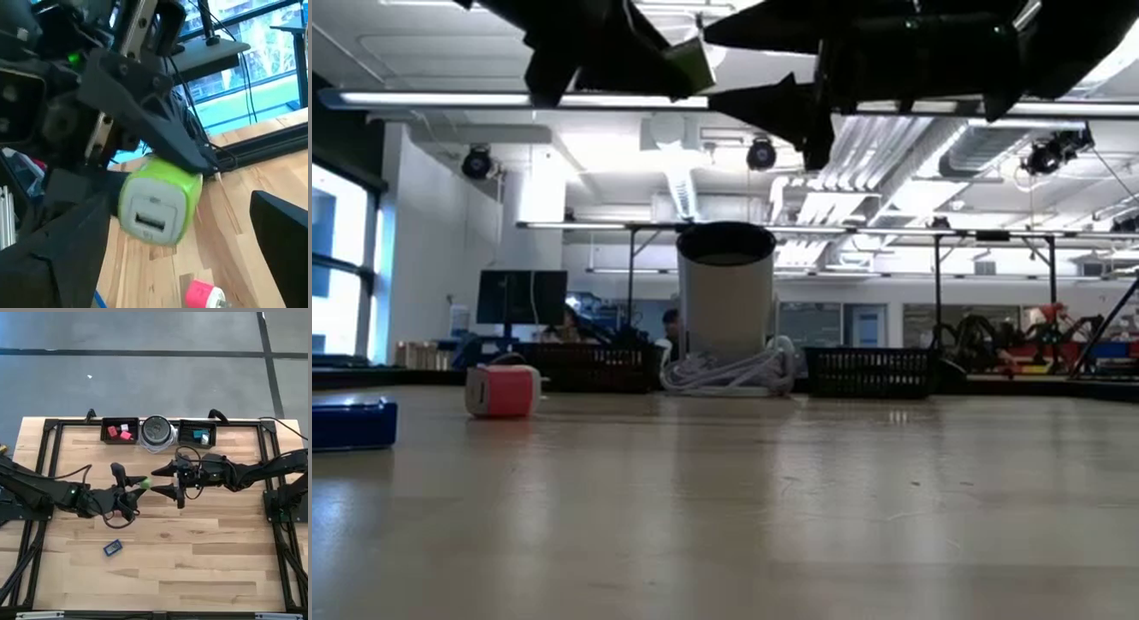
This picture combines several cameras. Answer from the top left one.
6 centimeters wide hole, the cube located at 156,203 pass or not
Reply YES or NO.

YES

